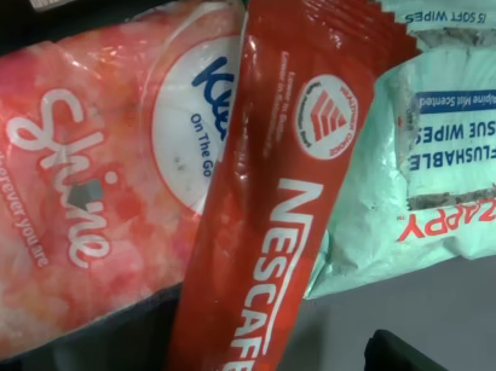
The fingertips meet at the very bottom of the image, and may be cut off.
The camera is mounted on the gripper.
The side-to-side move that centers the gripper on the pale green pack is 66mm right.
In the pointing direction, the distance still to close between the jaws and the pale green pack is 18mm.
Seen from the hand camera, aiming at the pale green pack calls for a shift up.
